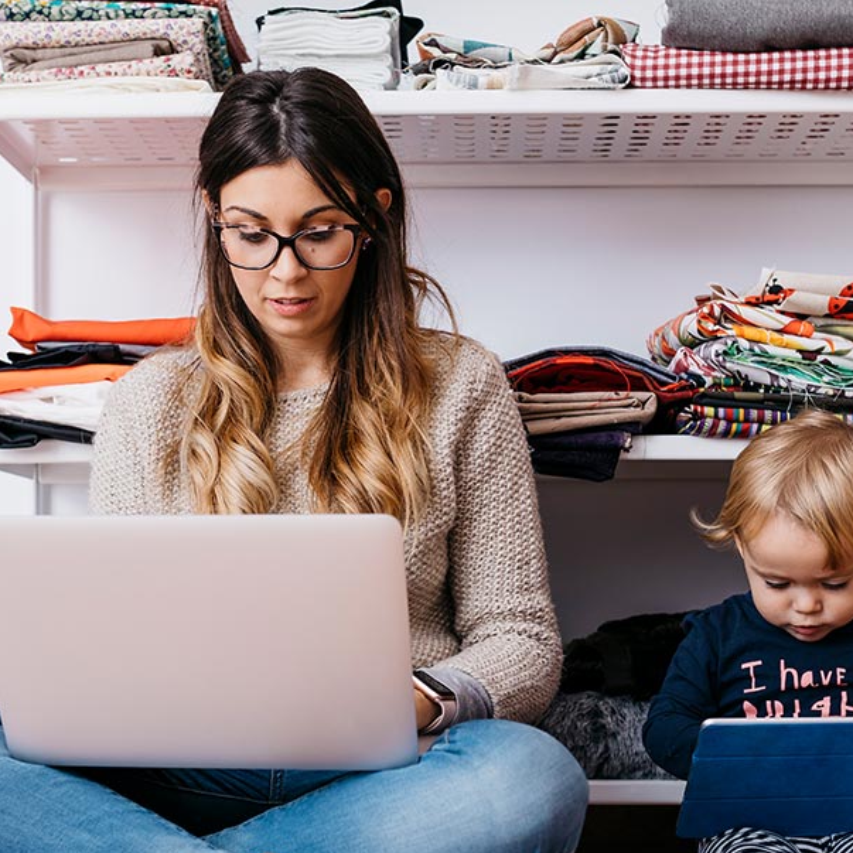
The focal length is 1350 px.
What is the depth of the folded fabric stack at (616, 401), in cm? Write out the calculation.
Endpoints: (510, 387), (699, 387)
Physical size ~ 23.2 cm
Size in pixels = 699 - 510 = 189 px
Distance = focal length * physical size / size in pixels = 1350 * 23.2 / 189 = 165.7 cm
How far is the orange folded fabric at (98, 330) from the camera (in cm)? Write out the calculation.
Endpoints: (9, 327), (190, 337)
Physical size ~ 23.3 cm
Size in pixels = sqrt((190 - 9)**2 + (337 - 327)**2) = 181 px
Distance = focal length * physical size / size in pixels = 1350 * 23.3 / 181 = 173.8 cm
